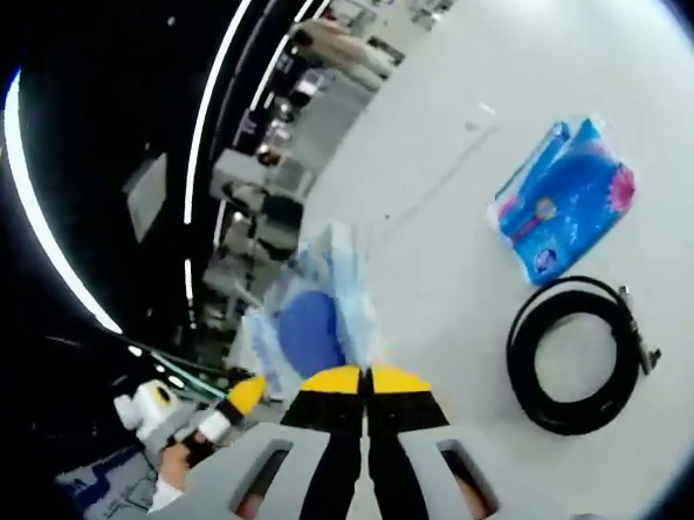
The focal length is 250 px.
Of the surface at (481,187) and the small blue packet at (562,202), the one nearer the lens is the small blue packet at (562,202).
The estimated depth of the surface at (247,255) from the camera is 4.47 m.
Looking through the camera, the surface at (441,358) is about 0.23 m away.
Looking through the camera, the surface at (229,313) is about 4.56 m away.
